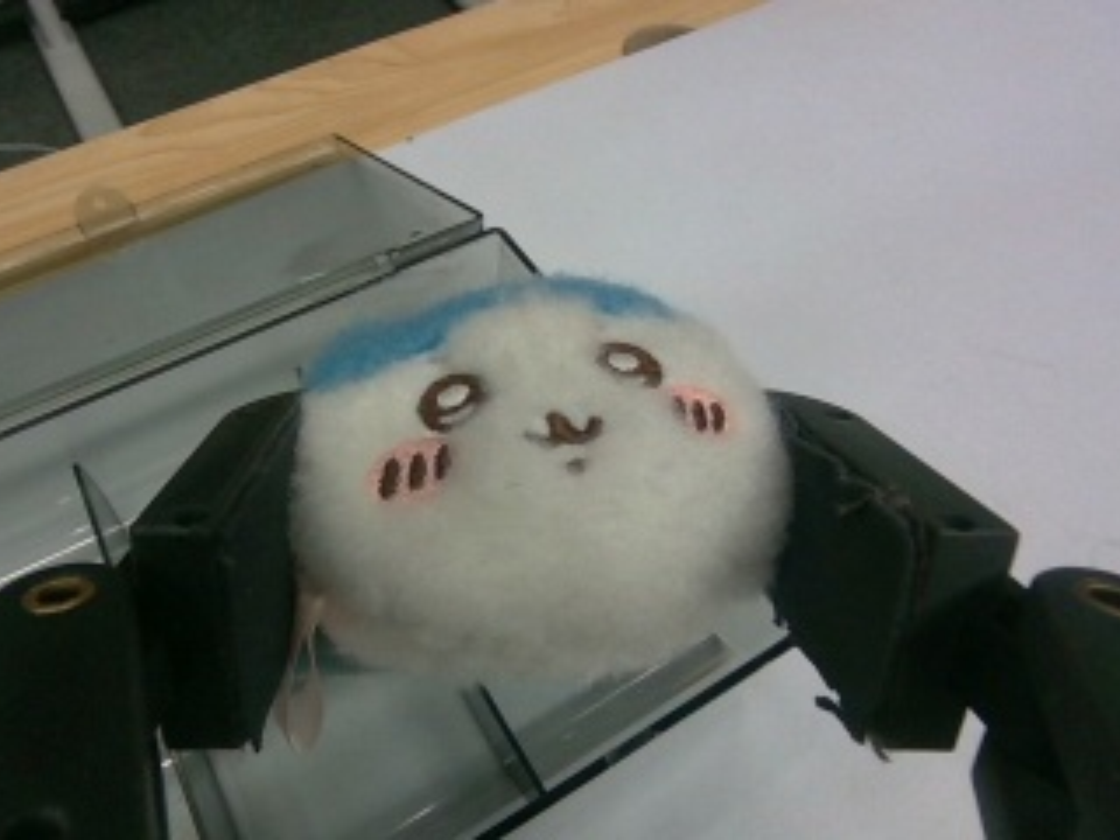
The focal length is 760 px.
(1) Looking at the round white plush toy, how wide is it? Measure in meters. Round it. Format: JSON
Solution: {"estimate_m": 0.05}
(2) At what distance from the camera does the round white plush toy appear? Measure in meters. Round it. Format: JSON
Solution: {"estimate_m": 0.07}
